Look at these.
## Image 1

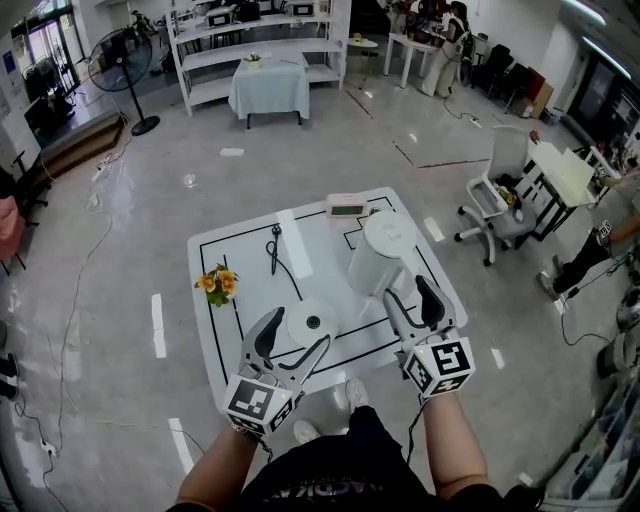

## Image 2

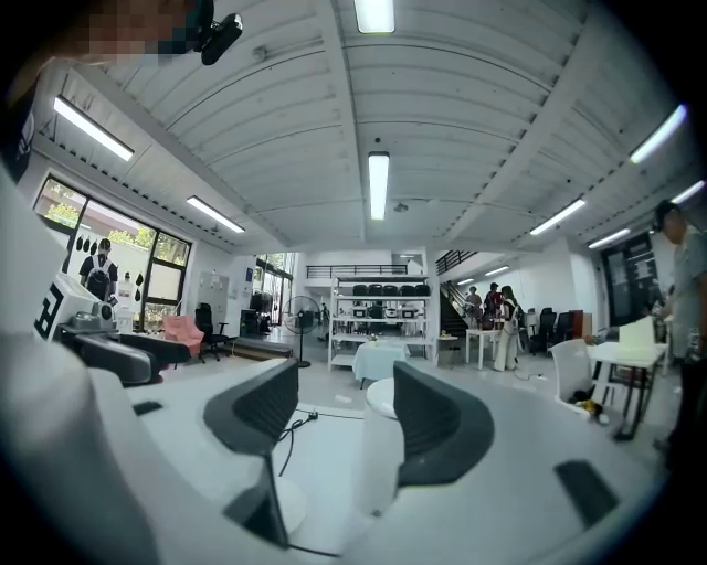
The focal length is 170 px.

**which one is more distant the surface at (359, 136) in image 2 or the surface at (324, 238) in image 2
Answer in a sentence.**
For the surface at (359, 136) in image 2 versus the surface at (324, 238) in image 2, the deeper object is the surface at (324, 238) in image 2.

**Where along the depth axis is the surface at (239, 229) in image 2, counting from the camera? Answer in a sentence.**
The scene depth at the surface at (239, 229) in image 2 is 264 cm.

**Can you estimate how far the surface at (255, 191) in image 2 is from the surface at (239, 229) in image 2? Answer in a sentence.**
A string stretched from the surface at (239, 229) in image 2 to the surface at (255, 191) in image 2 would measure 84 cm.

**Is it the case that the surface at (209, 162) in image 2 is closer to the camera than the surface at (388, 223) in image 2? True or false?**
True

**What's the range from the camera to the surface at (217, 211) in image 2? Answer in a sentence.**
The range from the camera to the surface at (217, 211) in image 2 is 205 cm.

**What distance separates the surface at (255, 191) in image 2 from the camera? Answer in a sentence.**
The camera's distance to the surface at (255, 191) in image 2 comes out to 217 cm.

